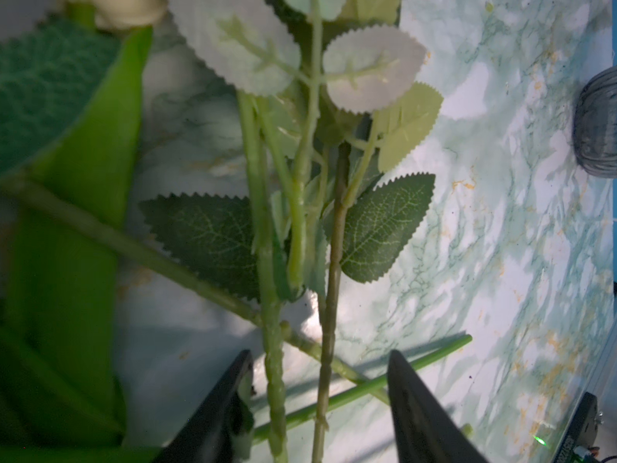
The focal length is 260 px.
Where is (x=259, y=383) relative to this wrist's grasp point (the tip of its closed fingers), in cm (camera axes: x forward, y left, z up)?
(0.8, 2.2, -1.0)

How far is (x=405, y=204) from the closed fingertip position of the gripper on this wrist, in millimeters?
70

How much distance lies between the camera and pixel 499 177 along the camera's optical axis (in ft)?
0.620

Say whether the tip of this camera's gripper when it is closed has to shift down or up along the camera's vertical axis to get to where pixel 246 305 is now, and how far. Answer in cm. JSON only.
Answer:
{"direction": "up", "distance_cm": 2.2}

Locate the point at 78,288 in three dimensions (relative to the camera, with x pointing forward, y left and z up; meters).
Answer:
(0.064, 0.055, -0.012)

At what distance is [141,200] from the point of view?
0.080 metres

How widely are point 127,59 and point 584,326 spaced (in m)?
0.508

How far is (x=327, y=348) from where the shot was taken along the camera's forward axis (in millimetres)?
101

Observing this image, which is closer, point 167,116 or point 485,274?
point 167,116

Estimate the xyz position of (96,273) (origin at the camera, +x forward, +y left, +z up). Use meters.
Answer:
(0.066, 0.052, -0.010)

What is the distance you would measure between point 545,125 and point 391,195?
222 mm

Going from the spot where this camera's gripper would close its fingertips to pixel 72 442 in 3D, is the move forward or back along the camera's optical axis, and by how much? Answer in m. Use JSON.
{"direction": "back", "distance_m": 0.030}

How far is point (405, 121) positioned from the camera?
92 mm

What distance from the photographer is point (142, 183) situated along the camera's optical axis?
0.080 metres

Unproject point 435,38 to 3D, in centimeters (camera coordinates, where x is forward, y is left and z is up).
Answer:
(14.1, -7.3, 10.3)

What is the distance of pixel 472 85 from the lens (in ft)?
0.530

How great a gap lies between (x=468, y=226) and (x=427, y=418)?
14.3 cm

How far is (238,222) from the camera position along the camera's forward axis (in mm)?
79

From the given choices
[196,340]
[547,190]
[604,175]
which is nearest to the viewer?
[196,340]

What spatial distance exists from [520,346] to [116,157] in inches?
12.37

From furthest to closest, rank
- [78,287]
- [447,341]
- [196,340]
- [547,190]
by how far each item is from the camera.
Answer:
[547,190] > [447,341] > [196,340] > [78,287]

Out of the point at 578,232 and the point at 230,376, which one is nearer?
the point at 230,376

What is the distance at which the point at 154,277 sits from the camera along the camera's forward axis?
0.273 ft

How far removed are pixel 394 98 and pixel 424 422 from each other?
78 mm

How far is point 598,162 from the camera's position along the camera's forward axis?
0.821 ft

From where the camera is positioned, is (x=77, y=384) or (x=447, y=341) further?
(x=447, y=341)

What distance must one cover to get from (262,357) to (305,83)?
92mm
